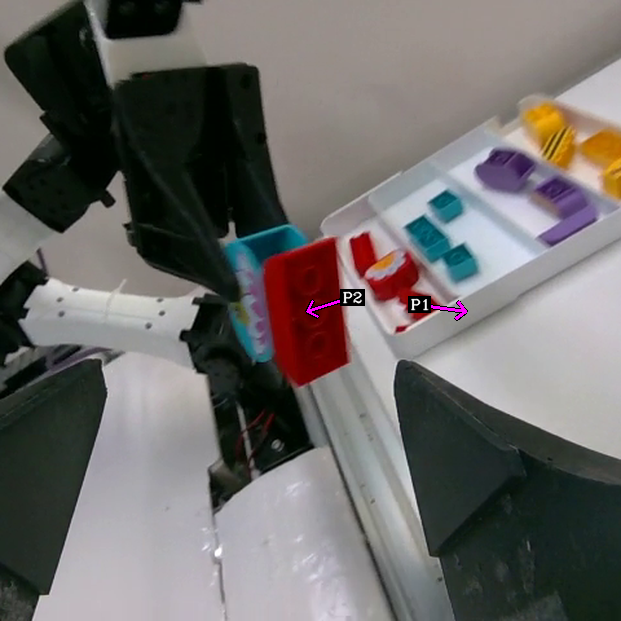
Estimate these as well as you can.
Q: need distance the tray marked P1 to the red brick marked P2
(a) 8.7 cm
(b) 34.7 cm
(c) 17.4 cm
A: b
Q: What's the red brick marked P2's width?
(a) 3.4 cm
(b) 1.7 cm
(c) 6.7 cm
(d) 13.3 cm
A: a
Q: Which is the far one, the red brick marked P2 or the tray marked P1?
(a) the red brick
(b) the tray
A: b
